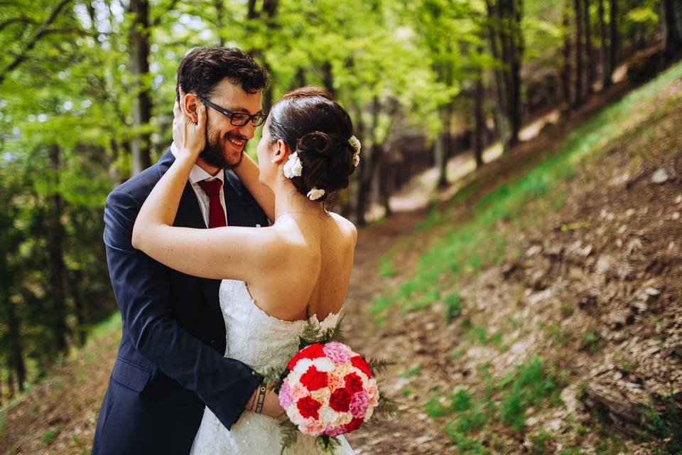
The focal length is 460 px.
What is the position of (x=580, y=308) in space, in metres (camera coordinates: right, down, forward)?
(2.54, 0.86, 4.87)

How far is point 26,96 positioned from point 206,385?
8.54 meters

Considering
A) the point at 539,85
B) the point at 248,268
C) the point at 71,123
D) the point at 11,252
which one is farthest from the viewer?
the point at 539,85

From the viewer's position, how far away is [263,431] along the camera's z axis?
2078 mm

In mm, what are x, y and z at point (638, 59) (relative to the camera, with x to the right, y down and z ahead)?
(8639, -4882, 13328)

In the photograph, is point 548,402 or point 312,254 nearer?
point 312,254

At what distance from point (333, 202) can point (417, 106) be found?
18.6 metres

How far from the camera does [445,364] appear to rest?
5.63 meters

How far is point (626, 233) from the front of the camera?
510cm

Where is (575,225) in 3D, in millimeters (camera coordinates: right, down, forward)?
(3109, -33, 6074)

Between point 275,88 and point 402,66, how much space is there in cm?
540

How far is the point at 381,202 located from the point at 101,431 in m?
25.7

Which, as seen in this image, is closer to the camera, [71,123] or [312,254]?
[312,254]

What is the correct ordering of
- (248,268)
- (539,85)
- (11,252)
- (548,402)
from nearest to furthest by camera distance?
(248,268) < (548,402) < (11,252) < (539,85)

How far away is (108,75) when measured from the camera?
354 inches

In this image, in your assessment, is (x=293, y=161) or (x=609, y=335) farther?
(x=609, y=335)

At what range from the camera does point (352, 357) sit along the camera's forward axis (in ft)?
6.58

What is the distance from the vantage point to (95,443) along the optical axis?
7.35 feet

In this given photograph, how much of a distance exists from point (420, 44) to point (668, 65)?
263 inches

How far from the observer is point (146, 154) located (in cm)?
780

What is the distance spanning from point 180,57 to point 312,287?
9.23 metres

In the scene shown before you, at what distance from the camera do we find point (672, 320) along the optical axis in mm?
3869

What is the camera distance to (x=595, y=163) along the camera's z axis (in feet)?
24.0
